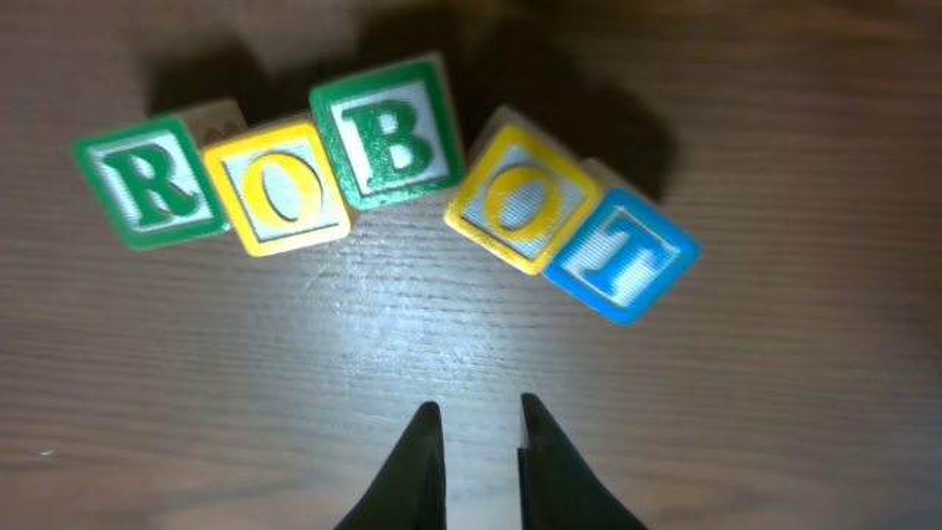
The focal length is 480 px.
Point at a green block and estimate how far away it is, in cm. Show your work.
Position in the image: (384, 111)
Edge pixels: (372, 71), (408, 199)
Apparent span = √((408 − 372)² + (199 − 71)²) = 133 px
Real span ≈ 3.0 cm
Depth = focal length × real span ÷ apparent span = 480 × 3.0 ÷ 133 = 10.8 cm
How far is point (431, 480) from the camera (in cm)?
6.9
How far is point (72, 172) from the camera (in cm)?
14.6
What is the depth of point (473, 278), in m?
0.161
